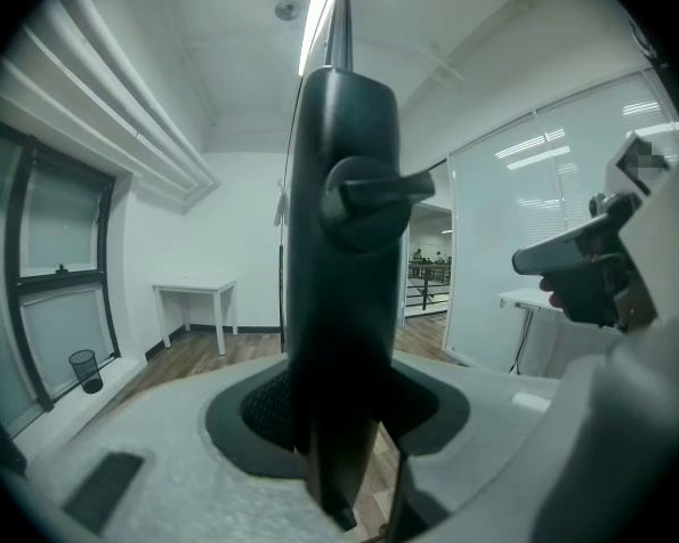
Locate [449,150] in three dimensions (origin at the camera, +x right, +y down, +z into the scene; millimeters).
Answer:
(1483, -1638, 1801)

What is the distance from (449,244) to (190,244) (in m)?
4.989

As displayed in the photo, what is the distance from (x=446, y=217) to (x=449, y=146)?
2.099 m

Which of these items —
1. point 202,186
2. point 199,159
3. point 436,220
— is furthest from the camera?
point 436,220

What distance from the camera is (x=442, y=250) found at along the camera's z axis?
11.882 ft

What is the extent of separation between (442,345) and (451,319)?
0.360m

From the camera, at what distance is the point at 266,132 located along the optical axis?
6.875 ft

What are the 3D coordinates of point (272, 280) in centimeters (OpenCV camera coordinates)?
(-91.2, 11.8, 224.1)

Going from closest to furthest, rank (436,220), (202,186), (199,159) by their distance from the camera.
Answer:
1. (199,159)
2. (202,186)
3. (436,220)

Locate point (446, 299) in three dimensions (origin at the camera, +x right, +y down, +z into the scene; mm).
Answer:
(2460, 649, 3567)

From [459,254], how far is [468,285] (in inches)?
14.35

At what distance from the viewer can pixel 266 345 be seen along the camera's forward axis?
6.462ft

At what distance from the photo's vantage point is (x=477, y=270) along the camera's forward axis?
5.053 feet

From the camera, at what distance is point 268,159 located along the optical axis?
2.081 metres

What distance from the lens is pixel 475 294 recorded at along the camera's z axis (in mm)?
1557

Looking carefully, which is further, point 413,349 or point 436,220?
point 436,220

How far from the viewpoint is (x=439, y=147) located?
1931 millimetres

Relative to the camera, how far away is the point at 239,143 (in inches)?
78.74

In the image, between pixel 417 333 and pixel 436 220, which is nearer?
pixel 417 333

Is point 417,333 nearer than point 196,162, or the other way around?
point 196,162

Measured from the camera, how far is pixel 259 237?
2156 mm

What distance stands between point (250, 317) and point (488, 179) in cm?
333.0

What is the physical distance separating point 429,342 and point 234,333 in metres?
2.683
